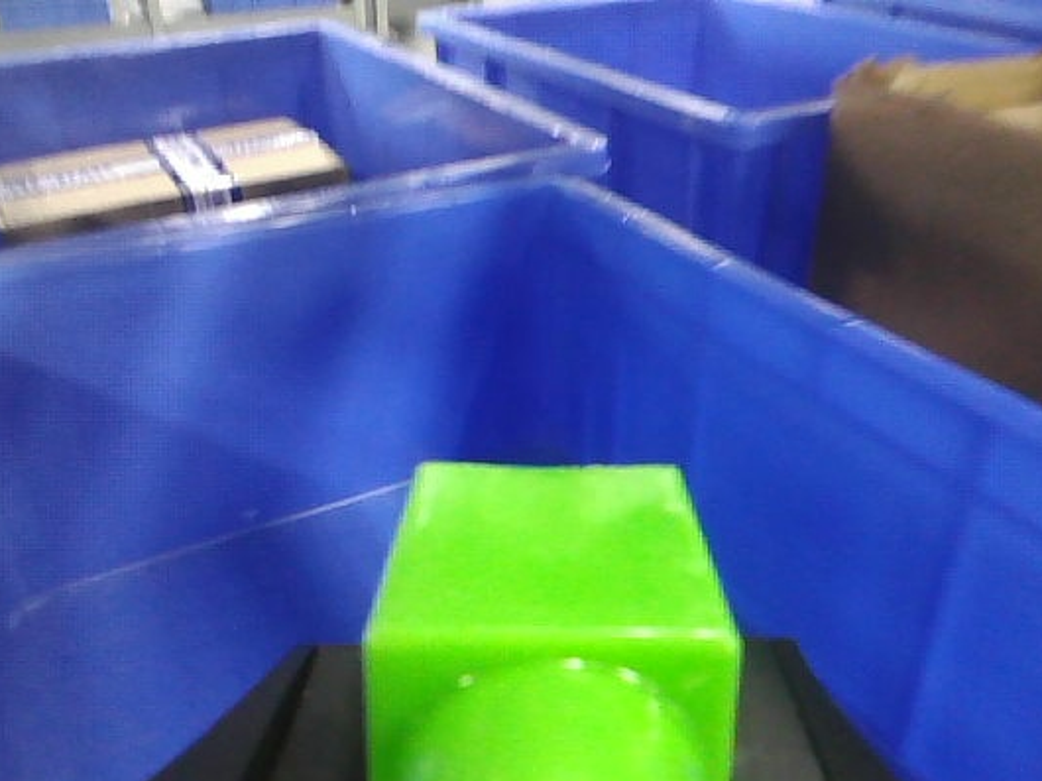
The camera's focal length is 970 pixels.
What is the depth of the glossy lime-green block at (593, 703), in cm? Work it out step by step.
Actual size: about 3.3 cm
Edges: (366, 703), (736, 703)
Size in the image = 736 - 366 = 370 px
Depth = focal length * actual size / size in the image = 970 * 3.3 / 370 = 8.7 cm
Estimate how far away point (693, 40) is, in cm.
96.1
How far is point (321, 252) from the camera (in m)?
0.456
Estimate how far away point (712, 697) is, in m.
0.087
